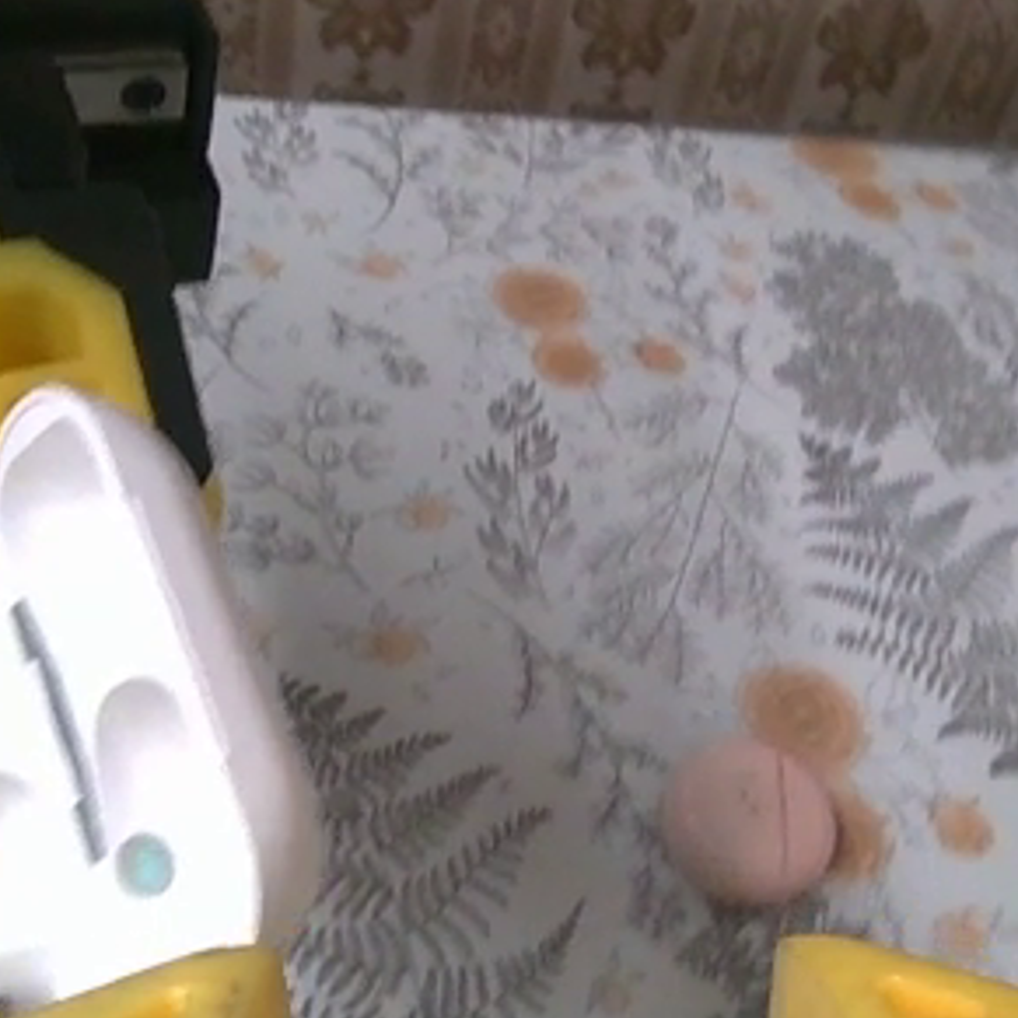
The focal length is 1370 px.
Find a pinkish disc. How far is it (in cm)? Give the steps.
Pixel: (743, 802)
Edge pixels: (662, 822), (834, 822)
Apparent span = 834 - 662 = 172 px
Physical span ~ 4.8 cm
Depth = focal length * physical span / apparent span = 1370 * 4.8 / 172 = 38.2 cm
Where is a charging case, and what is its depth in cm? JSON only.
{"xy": [68, 767], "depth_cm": 12.9}
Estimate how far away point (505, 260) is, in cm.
58.0
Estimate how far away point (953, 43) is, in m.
0.779
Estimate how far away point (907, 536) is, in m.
0.501
